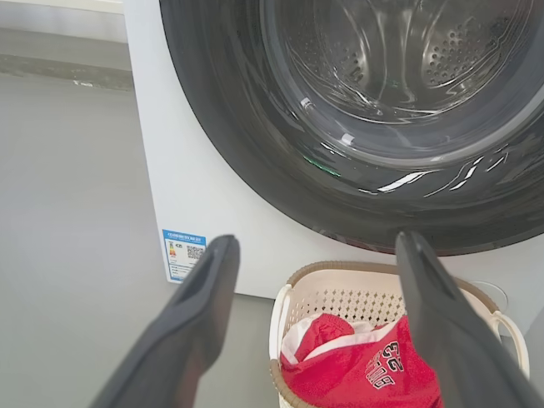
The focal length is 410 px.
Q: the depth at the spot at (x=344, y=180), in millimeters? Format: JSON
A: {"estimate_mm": 483}
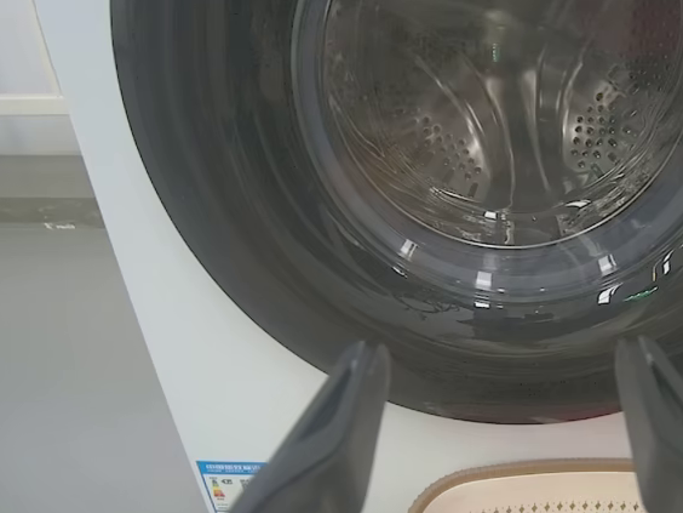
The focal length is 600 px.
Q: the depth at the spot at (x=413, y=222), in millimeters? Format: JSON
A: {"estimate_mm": 477}
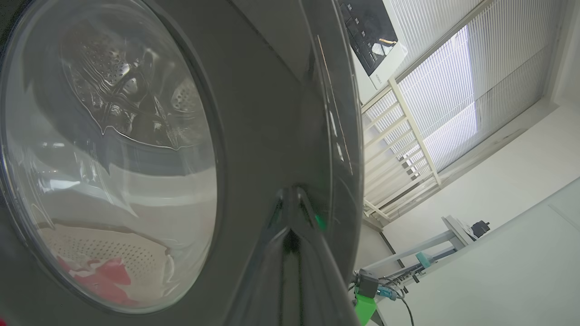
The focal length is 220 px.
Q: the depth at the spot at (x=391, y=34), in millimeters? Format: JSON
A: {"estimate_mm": 417}
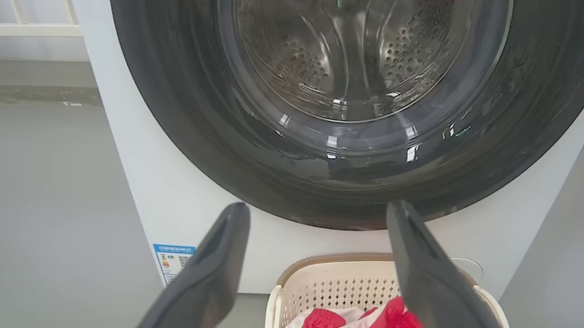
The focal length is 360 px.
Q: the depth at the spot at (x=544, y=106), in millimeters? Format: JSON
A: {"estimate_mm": 359}
